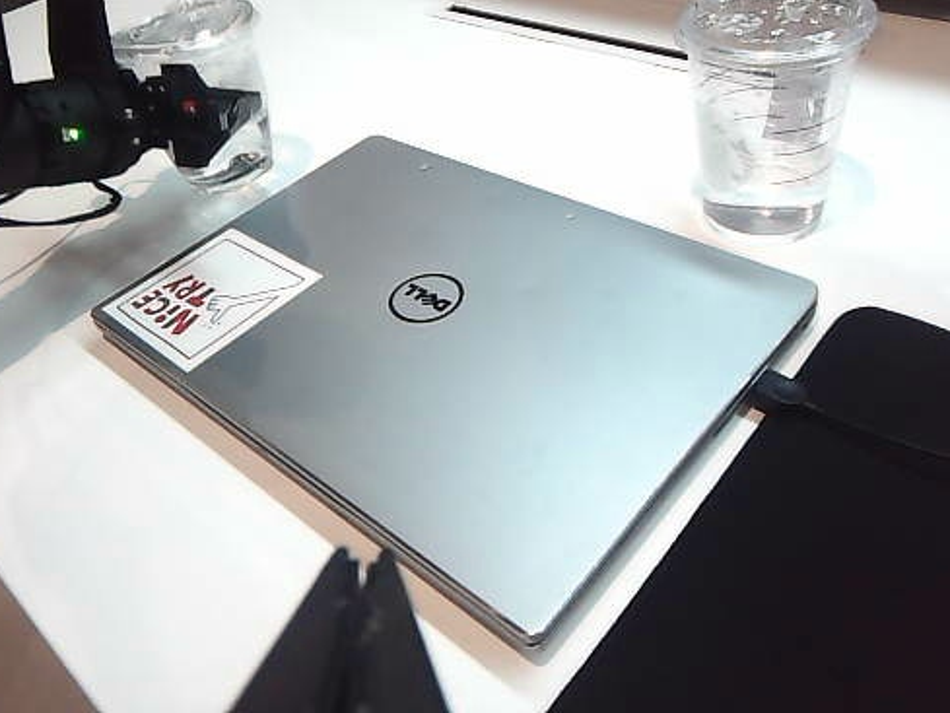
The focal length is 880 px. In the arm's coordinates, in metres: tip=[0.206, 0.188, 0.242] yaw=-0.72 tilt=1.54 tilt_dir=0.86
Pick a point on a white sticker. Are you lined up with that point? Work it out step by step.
White sticker: pixel (206, 304)
Spot straight below the gripper: below the image
Offset right in the image: about -0.158 m
Offset up in the image: about 0.329 m
Image right, in the arm's axes = (cos(yaw), sin(yaw)) = (cos(-0.72), sin(-0.72)) = (0.752, -0.659)
Image up, in the arm's axes = (-sin(yaw), cos(yaw)) = (0.659, 0.752)
Move = offset right * image right + offset up * image up = -0.158 * (0.752, -0.659) + 0.329 * (0.659, 0.752) = (0.098, 0.352) m
New position = tip + move = (0.206, 0.188) + (0.098, 0.352) = (0.304, 0.540) m
Distance to move = sqrt(0.098^2 + 0.352^2) = 0.365 m
Lined up (within 0.02 m)? 0.365 >= 0.02, so no
